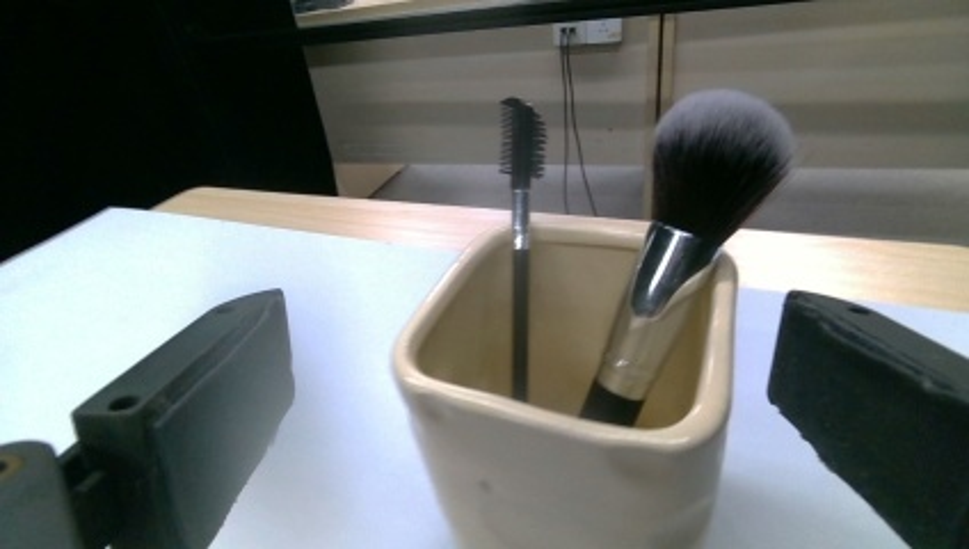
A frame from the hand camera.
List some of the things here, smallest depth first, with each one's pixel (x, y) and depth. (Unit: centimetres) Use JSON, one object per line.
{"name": "beige ceramic cup", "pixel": [506, 472], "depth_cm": 11.8}
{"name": "black makeup brush", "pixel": [718, 154], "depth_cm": 12.4}
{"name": "black makeup brush", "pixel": [524, 131], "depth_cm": 16.5}
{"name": "white power outlet", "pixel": [609, 30], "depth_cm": 123.2}

